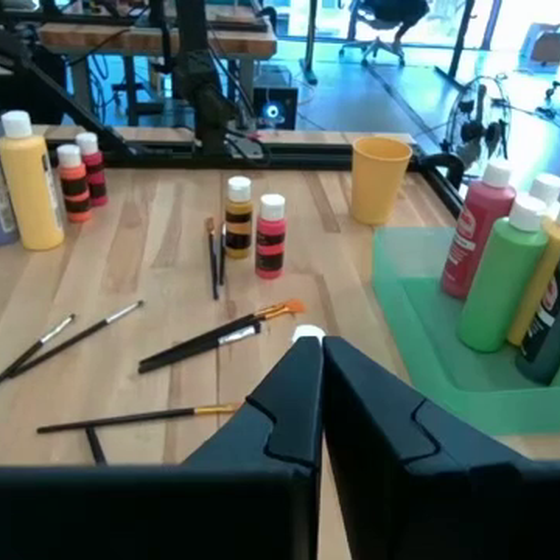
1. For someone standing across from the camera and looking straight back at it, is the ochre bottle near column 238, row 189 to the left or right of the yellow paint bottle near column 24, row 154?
left
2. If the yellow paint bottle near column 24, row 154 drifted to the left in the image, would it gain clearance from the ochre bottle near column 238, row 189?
yes
